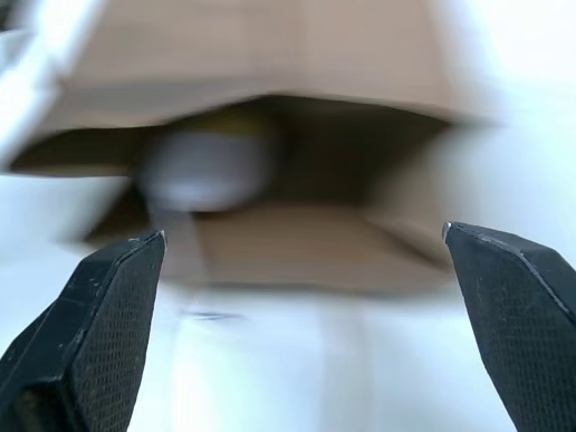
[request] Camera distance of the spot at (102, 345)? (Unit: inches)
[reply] 2.6 inches
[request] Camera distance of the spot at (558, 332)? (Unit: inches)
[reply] 2.6 inches
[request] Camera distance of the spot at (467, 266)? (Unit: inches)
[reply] 3.8 inches
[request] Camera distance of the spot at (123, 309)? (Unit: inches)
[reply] 2.9 inches
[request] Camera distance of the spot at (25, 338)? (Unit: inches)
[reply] 2.4 inches
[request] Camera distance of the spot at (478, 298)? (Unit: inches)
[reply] 3.6 inches
